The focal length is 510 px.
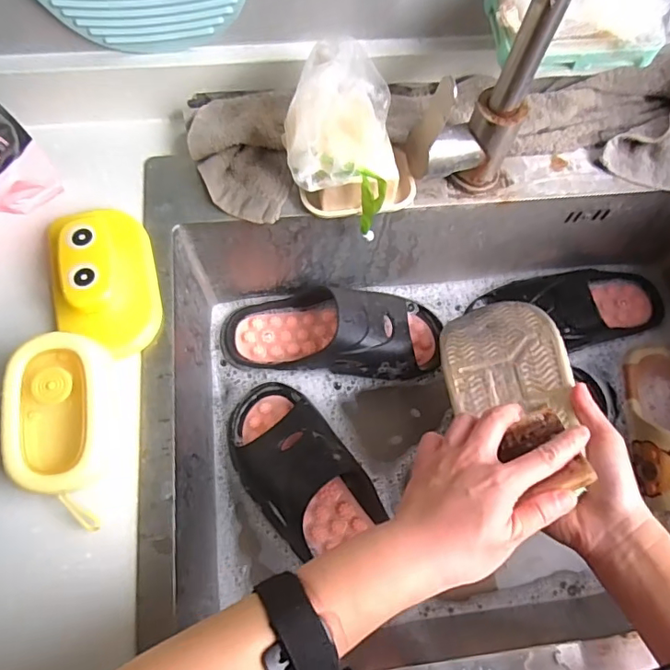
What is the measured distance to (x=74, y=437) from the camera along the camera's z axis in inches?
13.13

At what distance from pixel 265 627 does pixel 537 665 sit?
0.630 feet

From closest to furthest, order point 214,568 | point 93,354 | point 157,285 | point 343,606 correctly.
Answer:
point 343,606 < point 93,354 < point 157,285 < point 214,568

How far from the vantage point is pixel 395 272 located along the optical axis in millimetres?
569

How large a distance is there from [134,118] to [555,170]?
0.40 m

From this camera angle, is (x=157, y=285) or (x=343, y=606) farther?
(x=157, y=285)

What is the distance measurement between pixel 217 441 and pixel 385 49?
1.313 feet

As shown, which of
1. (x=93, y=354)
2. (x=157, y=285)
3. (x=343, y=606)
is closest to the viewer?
(x=343, y=606)

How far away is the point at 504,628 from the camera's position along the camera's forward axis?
471 mm

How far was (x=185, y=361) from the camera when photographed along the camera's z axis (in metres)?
0.44

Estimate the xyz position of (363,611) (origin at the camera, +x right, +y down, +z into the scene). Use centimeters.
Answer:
(1.5, 15.0, 27.7)

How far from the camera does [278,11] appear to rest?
421 mm

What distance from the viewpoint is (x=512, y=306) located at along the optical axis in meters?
0.51

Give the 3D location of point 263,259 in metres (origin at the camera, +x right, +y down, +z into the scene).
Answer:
(-0.072, -0.076, 0.516)

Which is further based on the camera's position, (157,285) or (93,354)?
(157,285)

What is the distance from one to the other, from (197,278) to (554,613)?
464 mm

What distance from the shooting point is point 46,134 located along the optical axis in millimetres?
471

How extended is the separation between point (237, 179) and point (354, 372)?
9.01 inches

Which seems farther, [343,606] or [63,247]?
[63,247]

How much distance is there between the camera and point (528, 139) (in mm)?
476

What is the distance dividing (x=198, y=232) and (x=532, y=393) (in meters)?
0.32

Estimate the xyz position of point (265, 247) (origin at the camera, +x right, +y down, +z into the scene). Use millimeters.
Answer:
(-67, -85, 496)

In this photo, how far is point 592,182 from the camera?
48.1 centimetres
